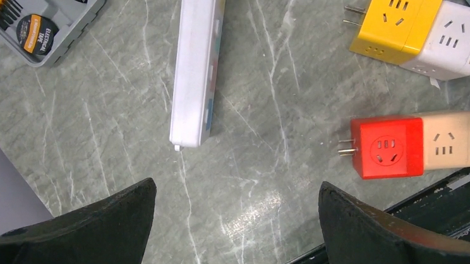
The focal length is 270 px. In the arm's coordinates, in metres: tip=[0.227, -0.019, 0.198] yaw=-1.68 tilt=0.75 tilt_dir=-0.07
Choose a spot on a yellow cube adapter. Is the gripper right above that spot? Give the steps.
Yellow cube adapter: at (389, 40)
Spot straight below the gripper: (249, 146)
Gap right in the picture ~ 0.132 m
Gap up in the picture ~ 0.109 m
Picture right, in the arm's axes = (cos(yaw), sin(yaw)) = (cos(-1.68), sin(-1.68)) = (-0.109, -0.994)
Picture up, in the arm's axes = (-sin(yaw), cos(yaw)) = (0.994, -0.109)
Move = gap right * picture right + gap up * picture up = 0.132 * (-0.109, -0.994) + 0.109 * (0.994, -0.109) = (0.094, -0.143) m
New position = tip + move = (0.227, -0.019) + (0.094, -0.143) = (0.321, -0.162) m
Distance to move = sqrt(0.094**2 + (-0.143)**2) = 0.171 m
Lined up (within 0.02 m)? 0.171 >= 0.02, so no
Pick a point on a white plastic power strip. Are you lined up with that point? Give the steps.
White plastic power strip: at (201, 15)
Spot straight below the gripper: (249, 146)
Gap right in the picture ~ -0.041 m
Gap up in the picture ~ 0.124 m
Picture right, in the arm's axes = (cos(yaw), sin(yaw)) = (cos(-1.68), sin(-1.68)) = (-0.109, -0.994)
Picture up, in the arm's axes = (-sin(yaw), cos(yaw)) = (0.994, -0.109)
Move = gap right * picture right + gap up * picture up = -0.041 * (-0.109, -0.994) + 0.124 * (0.994, -0.109) = (0.128, 0.027) m
New position = tip + move = (0.227, -0.019) + (0.128, 0.027) = (0.355, 0.008) m
Distance to move = sqrt(0.128**2 + 0.027**2) = 0.131 m
Lined up (within 0.02 m)? 0.131 >= 0.02, so no
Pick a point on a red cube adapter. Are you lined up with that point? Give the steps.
Red cube adapter: at (403, 145)
Spot straight below the gripper: (249, 146)
Gap right in the picture ~ 0.156 m
Gap up in the picture ~ 0.010 m
Picture right, in the arm's axes = (cos(yaw), sin(yaw)) = (cos(-1.68), sin(-1.68)) = (-0.109, -0.994)
Picture up, in the arm's axes = (-sin(yaw), cos(yaw)) = (0.994, -0.109)
Move = gap right * picture right + gap up * picture up = 0.156 * (-0.109, -0.994) + 0.010 * (0.994, -0.109) = (-0.007, -0.156) m
New position = tip + move = (0.227, -0.019) + (-0.007, -0.156) = (0.220, -0.175) m
Distance to move = sqrt((-0.007)**2 + (-0.156)**2) = 0.156 m
Lined up (within 0.02 m)? 0.156 >= 0.02, so no
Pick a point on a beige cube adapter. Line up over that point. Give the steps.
Beige cube adapter: at (452, 127)
Spot straight below the gripper: (249, 146)
Gap right in the picture ~ 0.204 m
Gap up in the picture ~ 0.028 m
Picture right, in the arm's axes = (cos(yaw), sin(yaw)) = (cos(-1.68), sin(-1.68)) = (-0.109, -0.994)
Picture up, in the arm's axes = (-sin(yaw), cos(yaw)) = (0.994, -0.109)
Move = gap right * picture right + gap up * picture up = 0.204 * (-0.109, -0.994) + 0.028 * (0.994, -0.109) = (0.006, -0.206) m
New position = tip + move = (0.227, -0.019) + (0.006, -0.206) = (0.233, -0.225) m
Distance to move = sqrt(0.006**2 + (-0.206)**2) = 0.206 m
Lined up before moving (within 0.02 m)? 0.206 >= 0.02, so no
